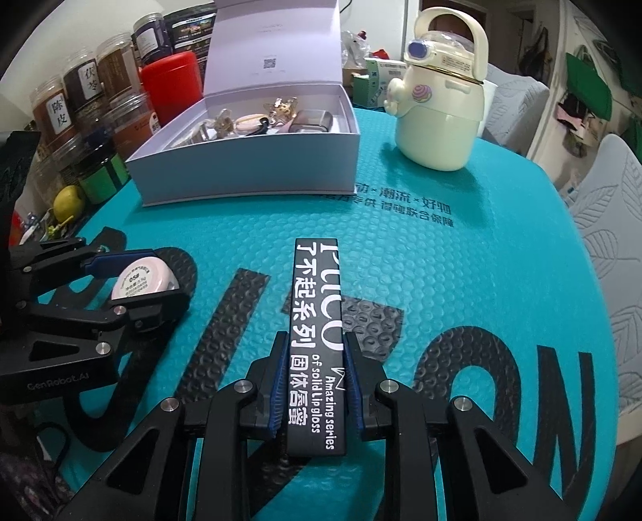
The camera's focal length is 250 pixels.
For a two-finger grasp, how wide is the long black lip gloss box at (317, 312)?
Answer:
2.4 centimetres
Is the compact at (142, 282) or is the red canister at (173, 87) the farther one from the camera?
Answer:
the red canister
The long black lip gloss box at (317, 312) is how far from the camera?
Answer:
11.7 centimetres
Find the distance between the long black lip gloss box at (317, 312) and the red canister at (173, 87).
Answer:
38.4 centimetres
